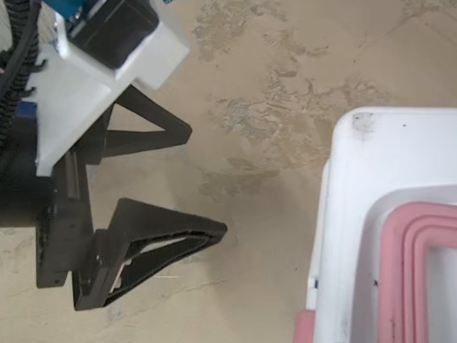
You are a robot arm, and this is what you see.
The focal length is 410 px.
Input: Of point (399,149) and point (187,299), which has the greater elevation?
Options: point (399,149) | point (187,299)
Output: point (399,149)
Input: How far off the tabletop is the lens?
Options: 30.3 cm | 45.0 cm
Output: 30.3 cm
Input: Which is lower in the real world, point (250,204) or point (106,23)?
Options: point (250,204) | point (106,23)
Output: point (250,204)
